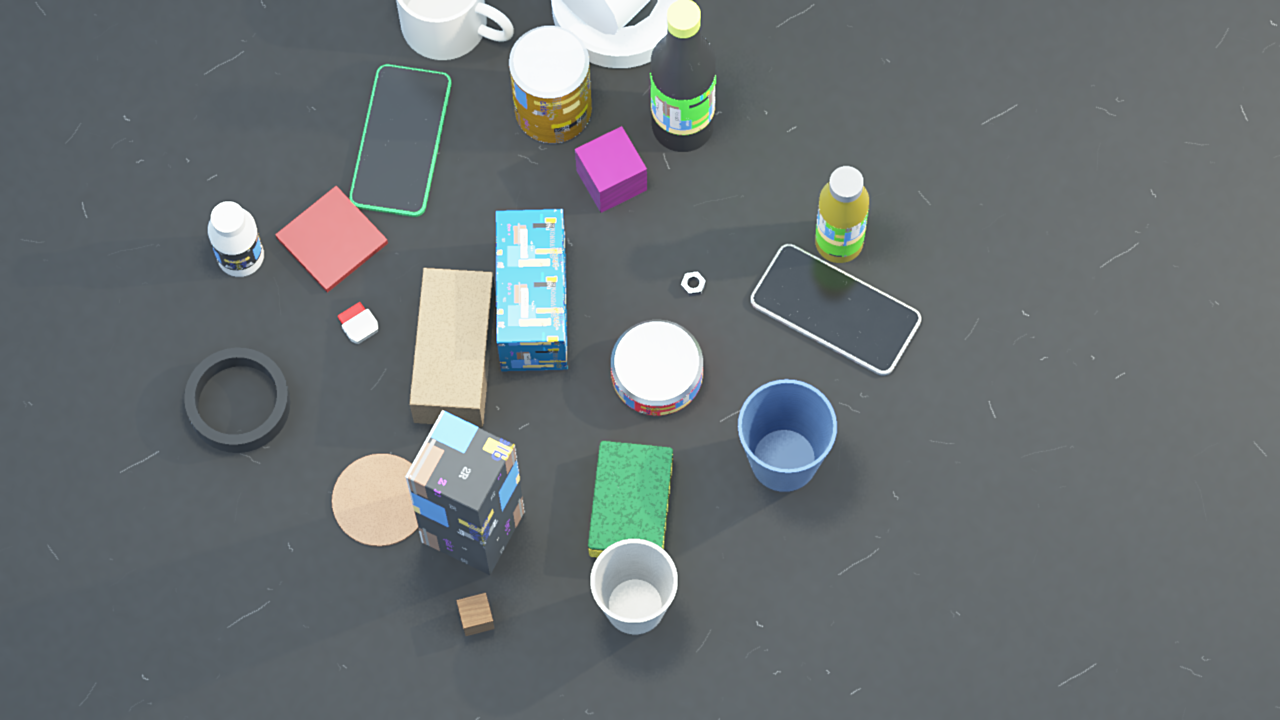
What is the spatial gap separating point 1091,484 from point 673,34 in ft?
1.847

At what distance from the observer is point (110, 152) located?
9.996 feet

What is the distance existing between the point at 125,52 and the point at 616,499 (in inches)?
26.31

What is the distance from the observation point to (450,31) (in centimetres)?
302.3

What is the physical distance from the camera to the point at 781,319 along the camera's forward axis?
297.1 centimetres

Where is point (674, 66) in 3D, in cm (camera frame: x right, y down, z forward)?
(3.1, -26.7, 289.1)

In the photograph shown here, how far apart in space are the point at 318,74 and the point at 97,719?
66.2cm

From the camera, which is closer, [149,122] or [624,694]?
[624,694]

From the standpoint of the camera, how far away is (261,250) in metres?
2.992

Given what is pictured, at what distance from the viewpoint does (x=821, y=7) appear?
10.148ft

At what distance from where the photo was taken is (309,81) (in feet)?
10.075

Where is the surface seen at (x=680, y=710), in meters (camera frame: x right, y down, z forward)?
(0.036, 0.314, 2.848)

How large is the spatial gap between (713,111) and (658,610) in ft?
1.579

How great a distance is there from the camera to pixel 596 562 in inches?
110.78

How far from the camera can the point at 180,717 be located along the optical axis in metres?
2.850
